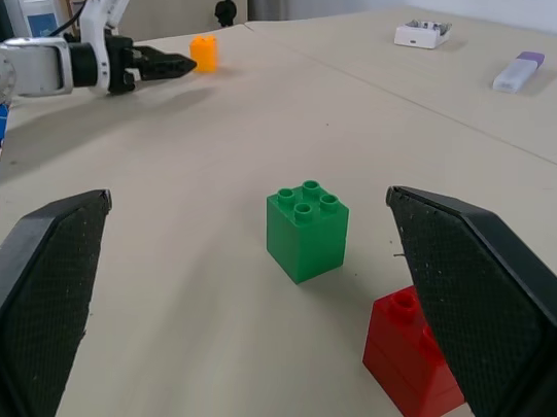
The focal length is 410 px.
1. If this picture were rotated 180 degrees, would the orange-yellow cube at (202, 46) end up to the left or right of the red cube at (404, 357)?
right
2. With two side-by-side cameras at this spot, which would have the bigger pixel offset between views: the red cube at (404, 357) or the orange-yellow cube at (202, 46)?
the red cube
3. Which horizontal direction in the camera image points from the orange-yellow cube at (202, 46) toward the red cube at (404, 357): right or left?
right
